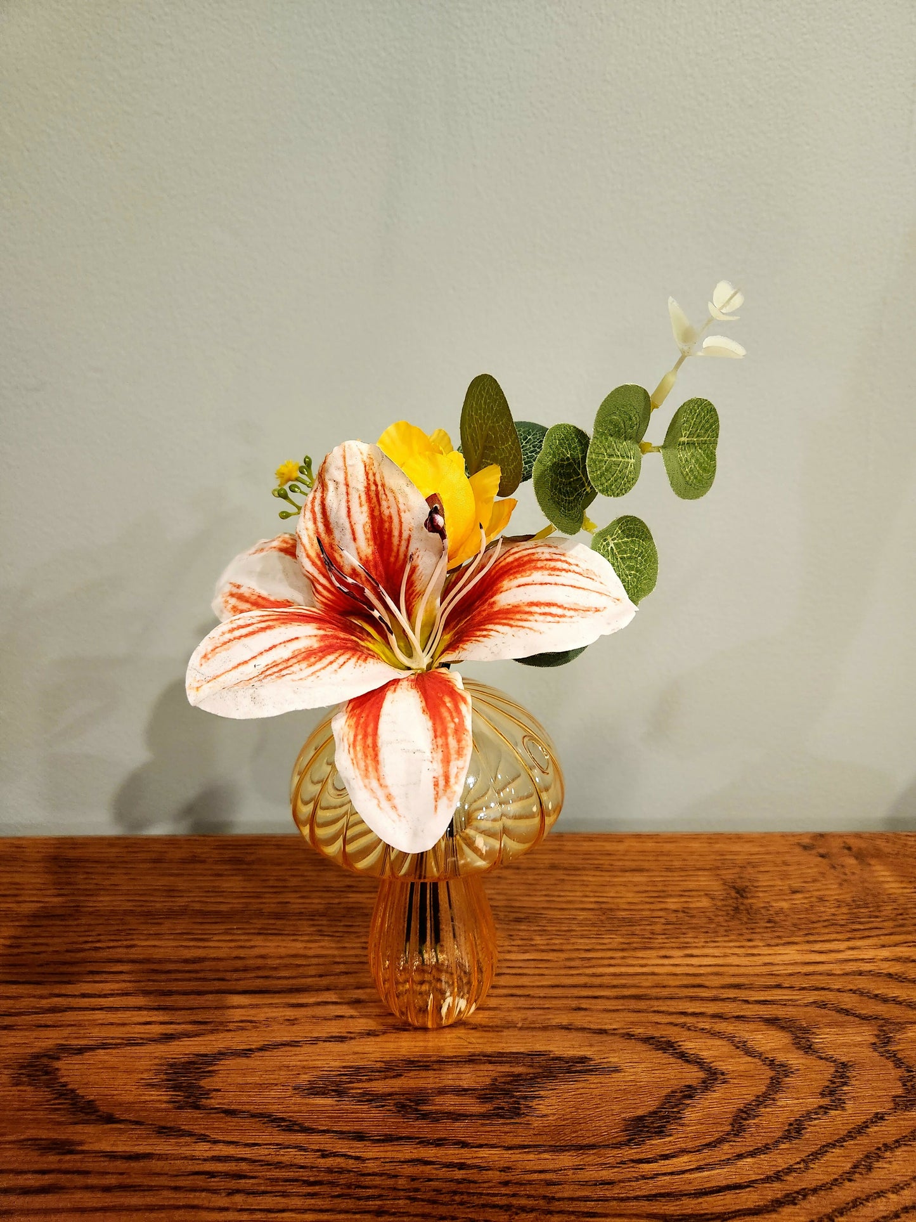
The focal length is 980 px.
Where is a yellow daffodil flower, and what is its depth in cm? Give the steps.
Location: (449, 486)
Edges: (397, 422), (494, 538)
Apparent size = sqrt((494 - 397)^2 + (538 - 422)^2) = 151 px
Real size ≈ 5.1 cm
Depth = focal length * real size / apparent size = 980 * 5.1 / 151 = 33.1 cm
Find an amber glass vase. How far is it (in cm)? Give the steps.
Location: (446, 875)
Edges: (392, 1012), (492, 689)
Apparent size = sqrt((492 - 392)^2 + (1012 - 689)^2) = 338 px
Real size ≈ 12.9 cm
Depth = focal length * real size / apparent size = 980 * 12.9 / 338 = 37.4 cm
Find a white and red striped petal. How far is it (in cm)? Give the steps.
Location: (283, 664)
Edges: (188, 671), (400, 671)
Apparent size = 400 - 188 = 212 px
Real size ≈ 6.7 cm
Depth = focal length * real size / apparent size = 980 * 6.7 / 212 = 31.0 cm
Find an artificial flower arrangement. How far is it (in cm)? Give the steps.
Location: (444, 581)
Edges: (224, 715), (743, 300)
Apparent size = sqrt((743 - 224)^2 + (715 - 300)^2) = 665 px
Real size ≈ 22.3 cm
Depth = focal length * real size / apparent size = 980 * 22.3 / 665 = 32.9 cm
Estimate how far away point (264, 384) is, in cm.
47.7
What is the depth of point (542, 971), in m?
0.429
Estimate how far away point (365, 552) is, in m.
0.330
